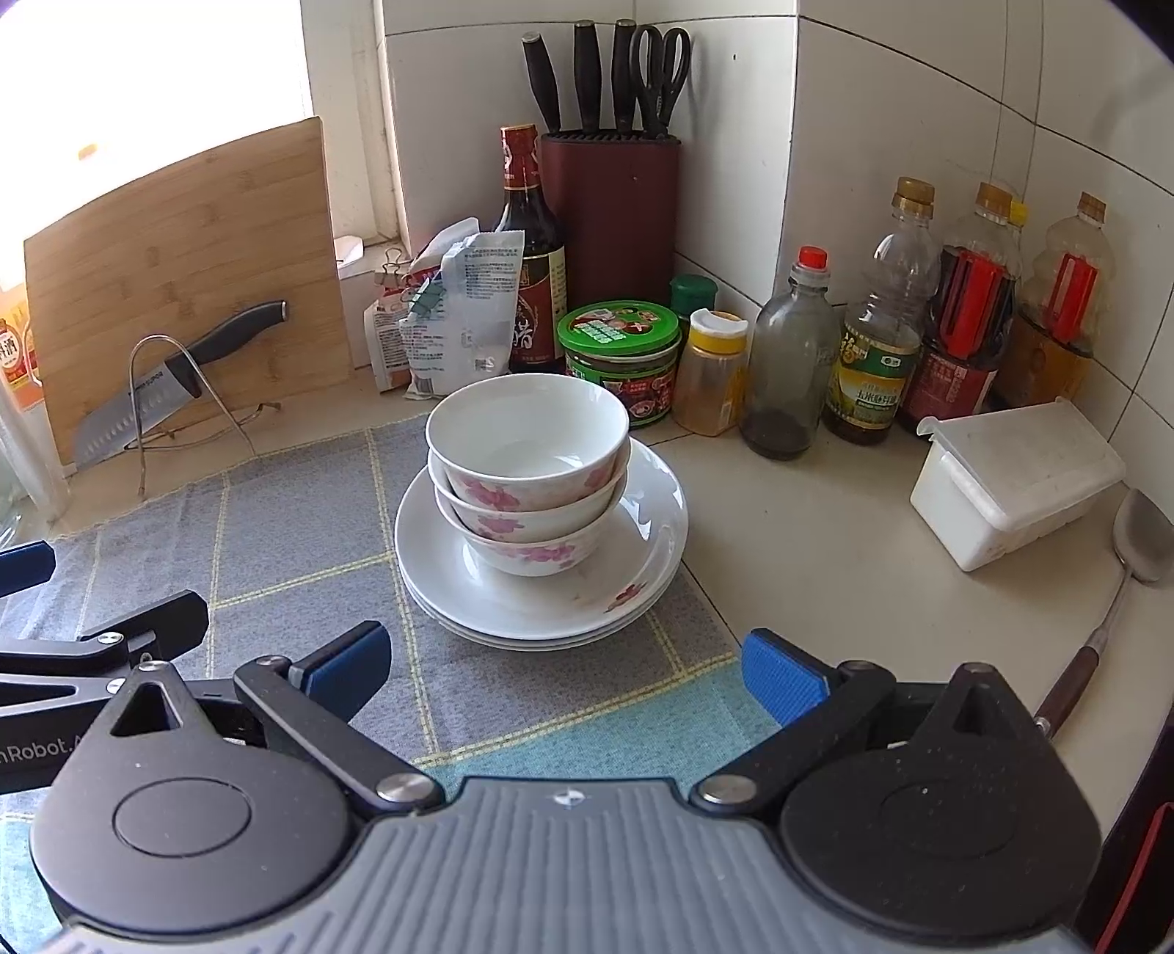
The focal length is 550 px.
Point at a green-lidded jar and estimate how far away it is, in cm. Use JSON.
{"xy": [621, 360], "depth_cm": 42.0}
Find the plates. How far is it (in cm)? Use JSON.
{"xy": [646, 529], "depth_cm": 34.1}
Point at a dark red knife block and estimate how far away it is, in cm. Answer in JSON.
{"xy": [613, 213], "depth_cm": 44.7}
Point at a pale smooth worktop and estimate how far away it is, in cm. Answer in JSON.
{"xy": [808, 558], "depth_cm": 36.0}
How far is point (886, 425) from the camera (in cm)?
43.4
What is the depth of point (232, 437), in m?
0.487
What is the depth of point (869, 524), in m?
0.380
